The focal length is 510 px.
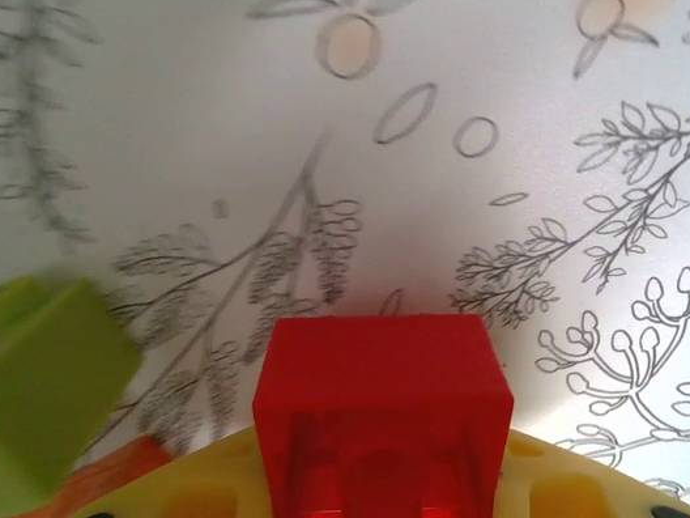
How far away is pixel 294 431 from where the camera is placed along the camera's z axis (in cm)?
6.5

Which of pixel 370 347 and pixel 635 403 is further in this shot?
pixel 635 403

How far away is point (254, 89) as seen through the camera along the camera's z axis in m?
0.074

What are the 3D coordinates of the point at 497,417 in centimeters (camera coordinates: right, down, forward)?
(1.9, 2.0, 6.3)

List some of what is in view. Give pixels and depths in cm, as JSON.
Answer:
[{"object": "green brick", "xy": [29, 398], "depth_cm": 7.0}]

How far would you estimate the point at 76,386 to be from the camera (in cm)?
7.7

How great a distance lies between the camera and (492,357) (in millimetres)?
69

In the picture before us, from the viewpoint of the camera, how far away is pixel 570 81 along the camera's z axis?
2.83 inches

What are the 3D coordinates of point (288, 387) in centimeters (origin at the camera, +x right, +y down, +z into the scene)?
(-0.7, 1.7, 6.6)

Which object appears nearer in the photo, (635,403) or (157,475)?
(157,475)

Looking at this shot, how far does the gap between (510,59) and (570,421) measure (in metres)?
0.069

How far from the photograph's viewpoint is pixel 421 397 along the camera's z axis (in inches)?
2.48

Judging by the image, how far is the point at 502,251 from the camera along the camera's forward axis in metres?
0.083

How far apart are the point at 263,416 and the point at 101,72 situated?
0.053m

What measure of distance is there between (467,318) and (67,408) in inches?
2.38

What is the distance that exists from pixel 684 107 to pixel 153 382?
0.330 ft

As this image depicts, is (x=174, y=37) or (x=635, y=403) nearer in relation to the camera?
(x=174, y=37)

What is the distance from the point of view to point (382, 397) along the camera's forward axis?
6.3 centimetres
